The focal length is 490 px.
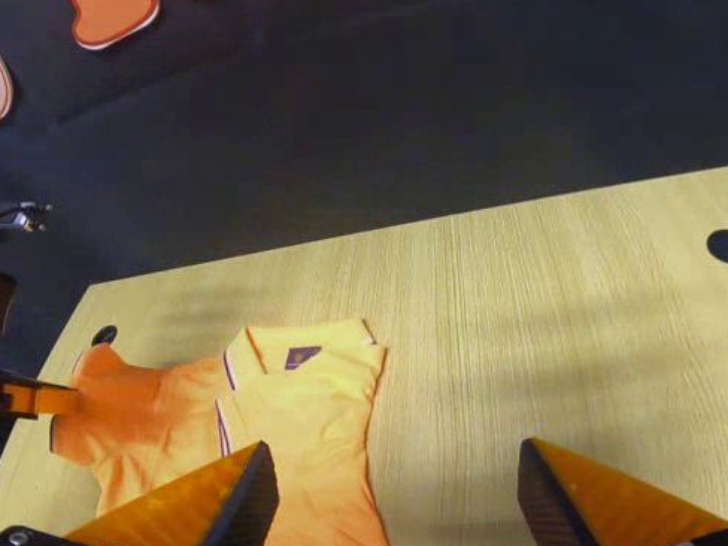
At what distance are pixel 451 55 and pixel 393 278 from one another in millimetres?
285

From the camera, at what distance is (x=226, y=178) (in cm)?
56.9

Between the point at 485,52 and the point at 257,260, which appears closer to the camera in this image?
the point at 485,52

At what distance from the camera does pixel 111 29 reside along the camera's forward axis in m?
0.38

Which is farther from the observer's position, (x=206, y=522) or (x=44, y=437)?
(x=44, y=437)

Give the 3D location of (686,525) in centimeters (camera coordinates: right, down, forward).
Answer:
(7.4, 6.8, 7.8)

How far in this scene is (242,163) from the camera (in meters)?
0.55

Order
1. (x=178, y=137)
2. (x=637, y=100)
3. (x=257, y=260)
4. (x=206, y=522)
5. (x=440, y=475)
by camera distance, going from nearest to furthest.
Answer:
1. (x=206, y=522)
2. (x=440, y=475)
3. (x=637, y=100)
4. (x=178, y=137)
5. (x=257, y=260)

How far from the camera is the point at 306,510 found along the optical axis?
350 millimetres

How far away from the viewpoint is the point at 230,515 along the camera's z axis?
103 mm

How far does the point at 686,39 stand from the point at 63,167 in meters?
0.77

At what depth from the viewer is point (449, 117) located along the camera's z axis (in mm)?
467

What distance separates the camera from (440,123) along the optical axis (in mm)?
475

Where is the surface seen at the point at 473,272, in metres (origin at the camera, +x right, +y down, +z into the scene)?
(0.120, 0.000, 0.514)

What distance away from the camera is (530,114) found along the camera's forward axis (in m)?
0.45

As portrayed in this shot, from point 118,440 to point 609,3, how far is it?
0.71m

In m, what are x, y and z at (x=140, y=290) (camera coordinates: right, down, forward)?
(-0.372, 0.035, 0.739)

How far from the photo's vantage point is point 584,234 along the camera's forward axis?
49.4 cm

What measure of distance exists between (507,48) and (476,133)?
11.9cm

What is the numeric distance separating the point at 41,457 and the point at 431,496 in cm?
52.9

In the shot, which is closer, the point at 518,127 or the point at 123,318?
the point at 518,127

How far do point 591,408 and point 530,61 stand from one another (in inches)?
14.02

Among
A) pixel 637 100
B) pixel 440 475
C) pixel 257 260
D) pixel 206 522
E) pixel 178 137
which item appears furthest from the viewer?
pixel 257 260
